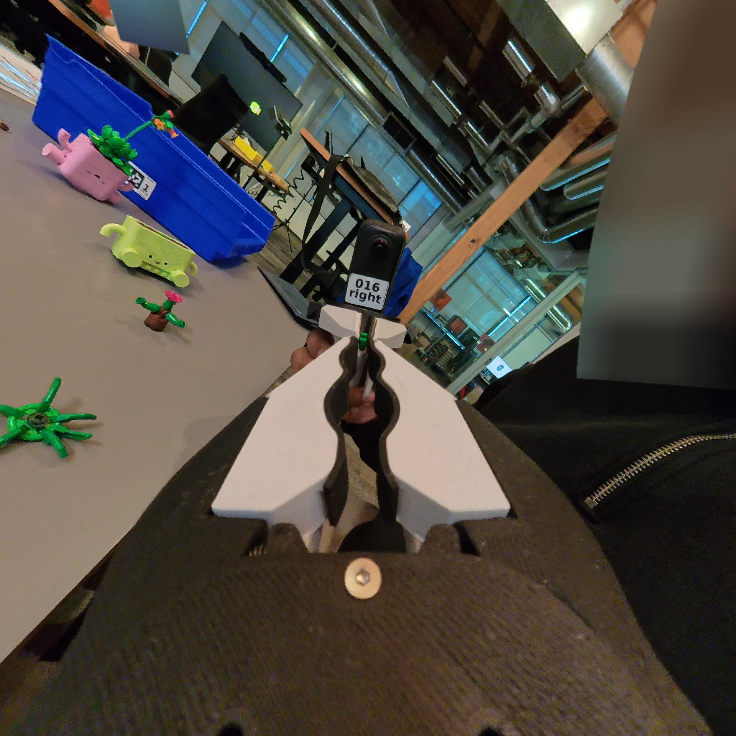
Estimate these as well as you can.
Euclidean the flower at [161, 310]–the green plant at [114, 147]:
242 mm.
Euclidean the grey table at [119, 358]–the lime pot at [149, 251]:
153 mm.
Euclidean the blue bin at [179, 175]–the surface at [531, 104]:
4317 mm.
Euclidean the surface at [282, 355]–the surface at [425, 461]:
389 mm.
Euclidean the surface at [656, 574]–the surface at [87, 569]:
271 mm.
